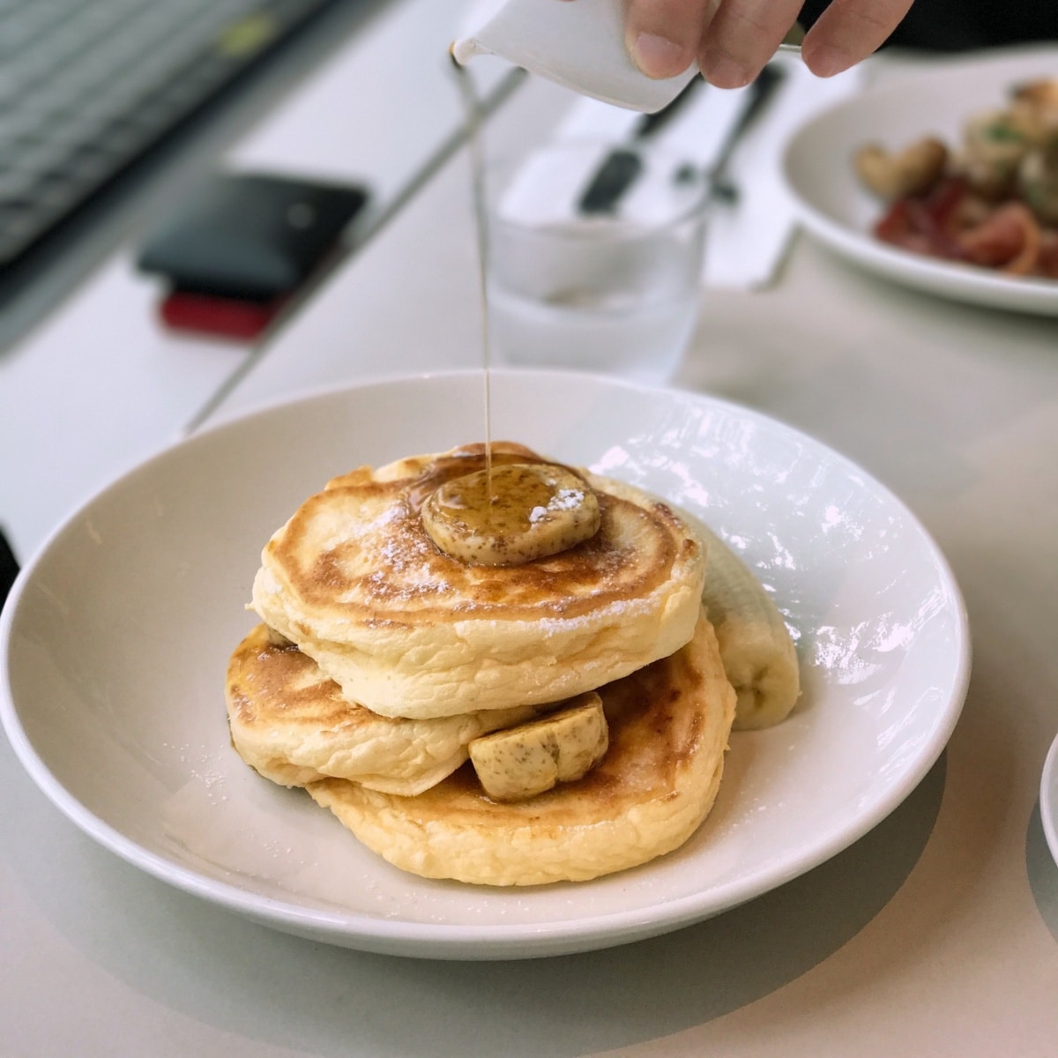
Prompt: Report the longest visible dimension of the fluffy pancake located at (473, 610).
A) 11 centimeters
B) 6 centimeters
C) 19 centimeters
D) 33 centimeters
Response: A) 11 centimeters

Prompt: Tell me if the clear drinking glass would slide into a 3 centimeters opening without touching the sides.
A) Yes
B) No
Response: B) No

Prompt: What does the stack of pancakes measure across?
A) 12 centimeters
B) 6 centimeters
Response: A) 12 centimeters

